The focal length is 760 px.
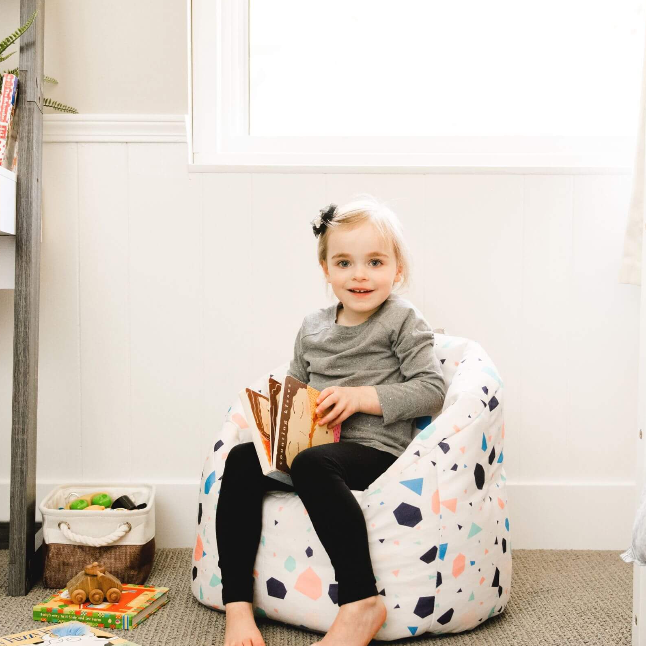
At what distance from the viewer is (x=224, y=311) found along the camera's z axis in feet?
6.05

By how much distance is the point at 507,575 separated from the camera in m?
1.39

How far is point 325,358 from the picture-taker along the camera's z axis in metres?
1.53

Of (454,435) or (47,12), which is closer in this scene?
(454,435)

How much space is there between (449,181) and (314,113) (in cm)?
41

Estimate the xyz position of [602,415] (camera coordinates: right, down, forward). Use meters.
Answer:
(0.68, 0.23, 1.84)

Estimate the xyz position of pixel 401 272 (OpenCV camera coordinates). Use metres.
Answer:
(0.16, -0.10, 1.57)

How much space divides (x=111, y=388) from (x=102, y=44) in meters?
0.81

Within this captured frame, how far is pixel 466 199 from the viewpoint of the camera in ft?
5.98

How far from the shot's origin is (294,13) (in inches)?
76.7

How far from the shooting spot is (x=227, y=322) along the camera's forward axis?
6.06 feet

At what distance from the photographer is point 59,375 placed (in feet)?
6.06

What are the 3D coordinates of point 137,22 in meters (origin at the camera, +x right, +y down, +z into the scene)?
(-0.44, -0.71, 1.83)

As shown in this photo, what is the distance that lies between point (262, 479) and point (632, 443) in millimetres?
984

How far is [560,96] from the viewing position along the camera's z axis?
1.95m

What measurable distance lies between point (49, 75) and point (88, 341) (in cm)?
63

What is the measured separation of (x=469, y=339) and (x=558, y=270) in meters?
0.30

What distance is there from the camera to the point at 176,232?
1835mm

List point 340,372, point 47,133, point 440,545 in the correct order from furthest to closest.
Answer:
1. point 47,133
2. point 340,372
3. point 440,545

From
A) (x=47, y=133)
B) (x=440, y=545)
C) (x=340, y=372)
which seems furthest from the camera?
(x=47, y=133)

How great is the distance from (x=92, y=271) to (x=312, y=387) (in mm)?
667

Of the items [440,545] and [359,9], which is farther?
[359,9]

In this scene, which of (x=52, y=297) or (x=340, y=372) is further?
(x=52, y=297)
